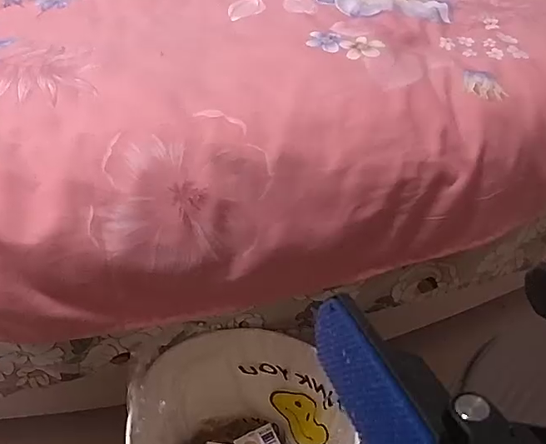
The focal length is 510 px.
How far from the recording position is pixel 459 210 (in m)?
0.483

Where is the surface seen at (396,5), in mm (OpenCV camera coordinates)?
(172, -264, 601)

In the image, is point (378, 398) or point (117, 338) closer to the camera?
point (378, 398)

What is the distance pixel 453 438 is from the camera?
0.083 m

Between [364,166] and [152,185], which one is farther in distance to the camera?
[364,166]

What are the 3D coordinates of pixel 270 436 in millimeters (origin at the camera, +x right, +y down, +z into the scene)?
(11, 304, 690)

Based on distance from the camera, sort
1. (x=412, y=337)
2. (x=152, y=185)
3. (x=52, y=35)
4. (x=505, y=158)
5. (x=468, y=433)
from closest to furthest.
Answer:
(x=468, y=433)
(x=152, y=185)
(x=505, y=158)
(x=52, y=35)
(x=412, y=337)

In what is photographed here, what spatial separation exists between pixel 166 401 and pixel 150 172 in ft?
1.015

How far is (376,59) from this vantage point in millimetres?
490

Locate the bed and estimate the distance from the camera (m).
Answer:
(117, 77), 0.463 m

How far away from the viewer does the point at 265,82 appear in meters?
0.458

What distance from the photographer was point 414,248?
1.630 feet

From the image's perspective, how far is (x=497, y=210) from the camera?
0.505 m

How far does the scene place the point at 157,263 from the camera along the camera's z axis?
0.407 metres

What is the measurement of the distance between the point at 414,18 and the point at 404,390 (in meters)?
0.576

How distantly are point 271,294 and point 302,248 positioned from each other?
0.056 metres

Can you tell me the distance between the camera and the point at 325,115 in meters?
0.439

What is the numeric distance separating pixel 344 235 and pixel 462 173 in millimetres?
132
